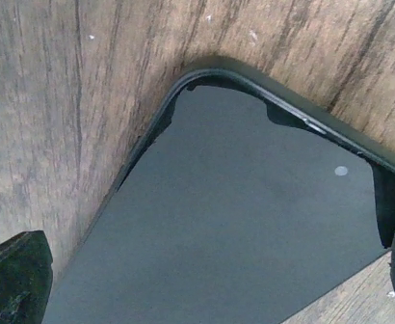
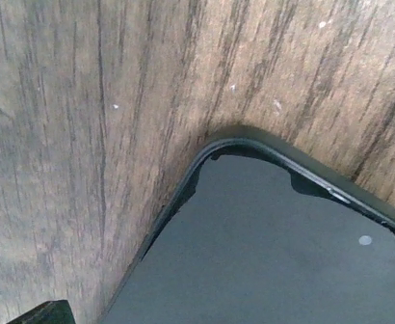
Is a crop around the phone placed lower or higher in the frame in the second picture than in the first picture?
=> Lower
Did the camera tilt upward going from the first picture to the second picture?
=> Yes
